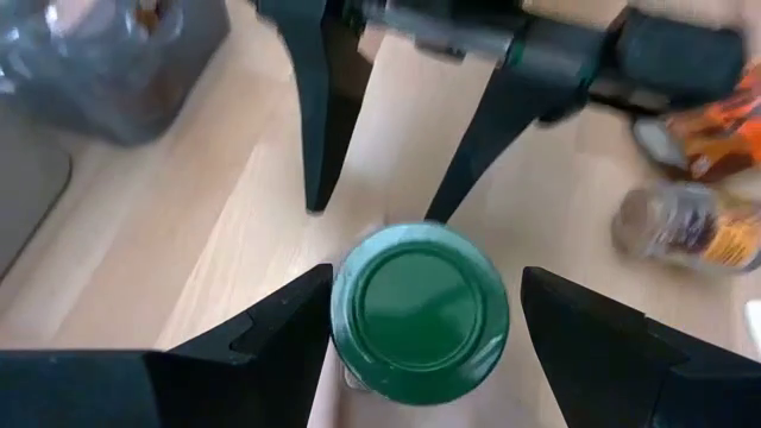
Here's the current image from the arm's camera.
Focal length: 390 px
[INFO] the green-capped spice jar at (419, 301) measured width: 4.1 cm
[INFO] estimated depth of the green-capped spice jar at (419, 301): 8.9 cm
